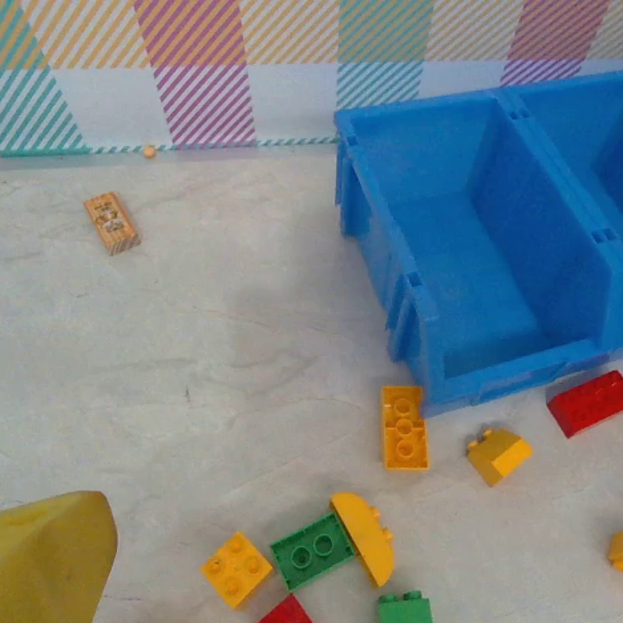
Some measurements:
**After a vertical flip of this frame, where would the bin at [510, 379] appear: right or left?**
right

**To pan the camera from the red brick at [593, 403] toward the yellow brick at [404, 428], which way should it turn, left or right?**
left

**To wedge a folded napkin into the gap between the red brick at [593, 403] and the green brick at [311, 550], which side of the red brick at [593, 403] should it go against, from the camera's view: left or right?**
left

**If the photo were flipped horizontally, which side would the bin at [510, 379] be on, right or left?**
left

